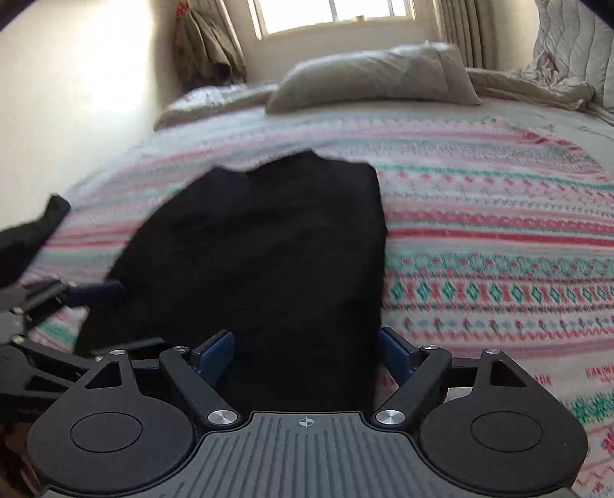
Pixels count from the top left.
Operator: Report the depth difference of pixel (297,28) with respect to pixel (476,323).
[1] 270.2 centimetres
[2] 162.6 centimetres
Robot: [2] 162.6 centimetres
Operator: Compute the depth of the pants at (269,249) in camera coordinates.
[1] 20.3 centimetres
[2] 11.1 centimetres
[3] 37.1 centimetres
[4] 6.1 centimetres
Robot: [1] 20.3 centimetres
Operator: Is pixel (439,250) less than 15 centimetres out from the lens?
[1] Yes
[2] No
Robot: [2] No
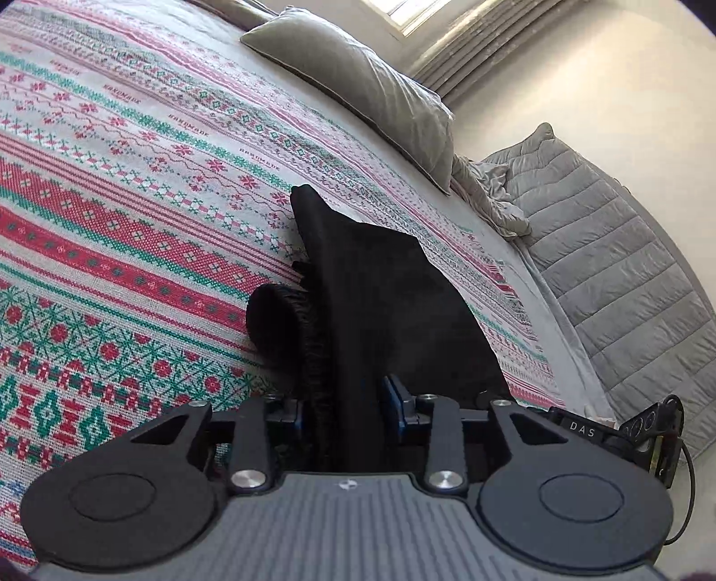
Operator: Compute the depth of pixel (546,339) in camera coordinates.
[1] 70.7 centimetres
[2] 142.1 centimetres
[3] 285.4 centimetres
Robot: [1] 70.7 centimetres
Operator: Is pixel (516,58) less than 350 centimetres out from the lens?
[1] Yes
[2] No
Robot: [1] Yes
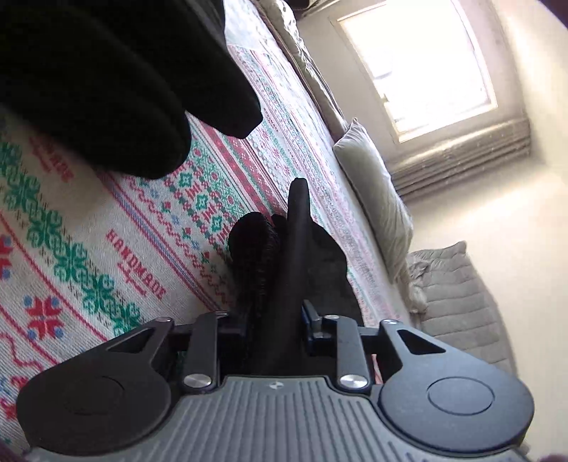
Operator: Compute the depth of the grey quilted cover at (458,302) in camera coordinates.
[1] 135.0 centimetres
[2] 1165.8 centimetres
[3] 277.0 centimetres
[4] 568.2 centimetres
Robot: [1] 135.0 centimetres
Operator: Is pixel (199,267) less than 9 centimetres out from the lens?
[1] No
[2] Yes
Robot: [1] No
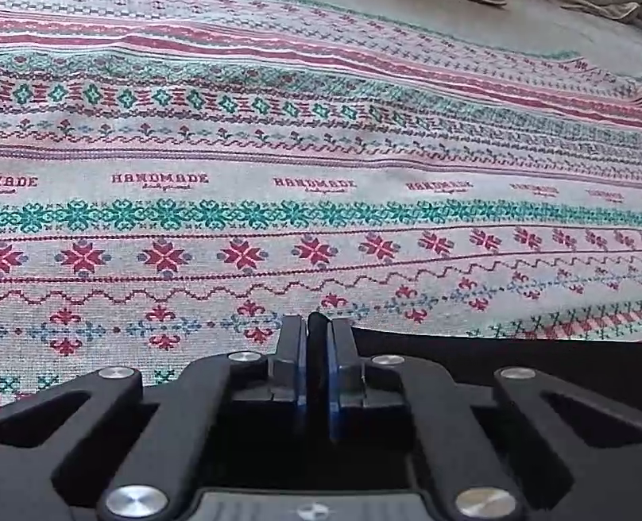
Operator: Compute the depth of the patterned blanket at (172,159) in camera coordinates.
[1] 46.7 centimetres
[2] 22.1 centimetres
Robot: [2] 22.1 centimetres
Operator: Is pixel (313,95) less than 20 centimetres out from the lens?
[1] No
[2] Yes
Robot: [1] No
